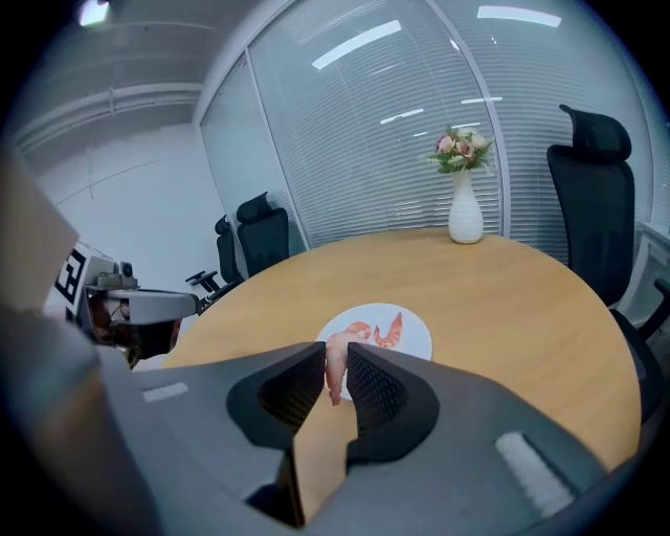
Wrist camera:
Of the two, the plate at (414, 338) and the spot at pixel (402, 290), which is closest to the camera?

the plate at (414, 338)

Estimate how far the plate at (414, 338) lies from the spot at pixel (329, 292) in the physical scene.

207 millimetres

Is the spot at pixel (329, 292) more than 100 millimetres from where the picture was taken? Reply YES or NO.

YES

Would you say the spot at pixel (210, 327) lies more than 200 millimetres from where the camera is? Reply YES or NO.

YES

